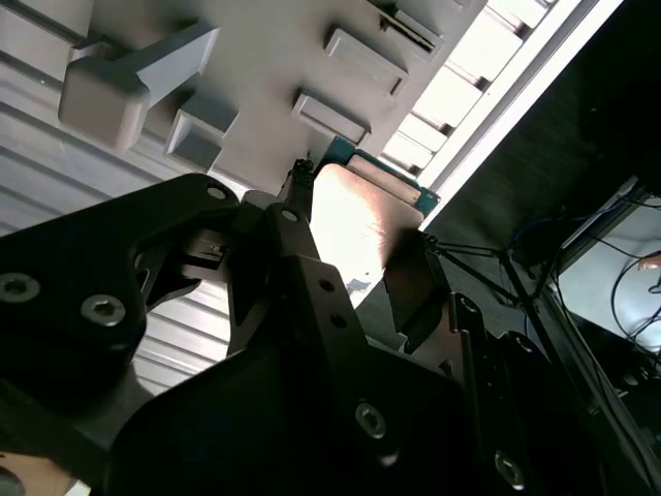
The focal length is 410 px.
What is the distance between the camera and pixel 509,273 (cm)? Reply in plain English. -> Seen from the camera, pixel 509,273 lies at a depth of 118.4 centimetres.
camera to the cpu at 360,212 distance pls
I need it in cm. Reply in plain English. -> The cpu at 360,212 appears at a camera distance of 14.4 centimetres.
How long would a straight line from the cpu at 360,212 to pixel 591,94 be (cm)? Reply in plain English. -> The distance separating the cpu at 360,212 and pixel 591,94 is roughly 124.5 centimetres.
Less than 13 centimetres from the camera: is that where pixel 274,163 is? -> no
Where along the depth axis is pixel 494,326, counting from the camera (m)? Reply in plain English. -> The camera sees pixel 494,326 at a depth of 1.631 metres.
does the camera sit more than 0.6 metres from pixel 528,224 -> yes
